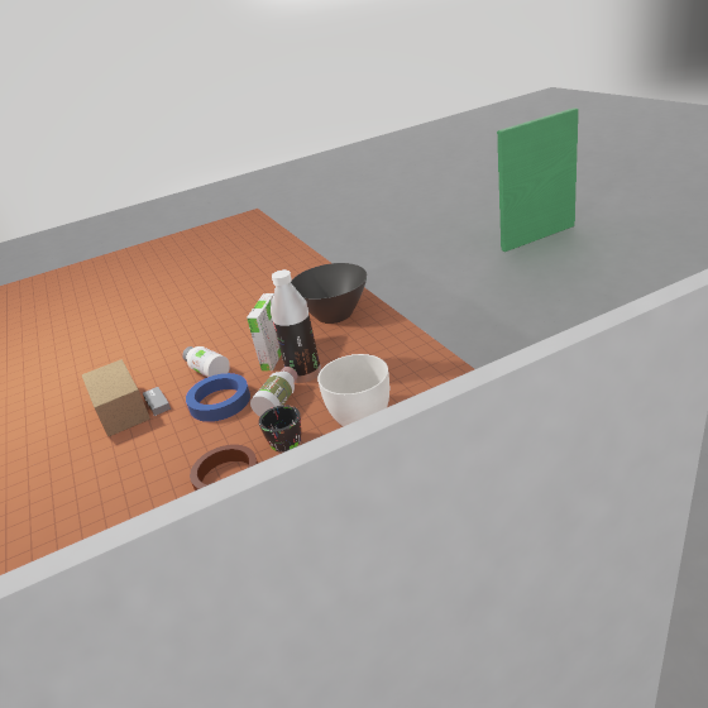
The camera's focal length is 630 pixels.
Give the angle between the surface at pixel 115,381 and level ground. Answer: 0 deg
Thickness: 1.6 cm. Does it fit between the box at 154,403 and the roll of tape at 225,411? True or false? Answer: true
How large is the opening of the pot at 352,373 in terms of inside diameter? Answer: 10.3 cm
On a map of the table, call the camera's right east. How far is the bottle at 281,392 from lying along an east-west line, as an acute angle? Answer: 68 deg
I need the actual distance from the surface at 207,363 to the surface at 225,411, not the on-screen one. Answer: 12.6 cm
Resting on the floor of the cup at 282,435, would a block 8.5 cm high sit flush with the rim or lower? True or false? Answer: false
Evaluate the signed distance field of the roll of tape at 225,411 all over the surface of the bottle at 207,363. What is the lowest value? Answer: 0.8 cm
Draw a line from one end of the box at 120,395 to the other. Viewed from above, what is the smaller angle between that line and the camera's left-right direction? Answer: 60 deg
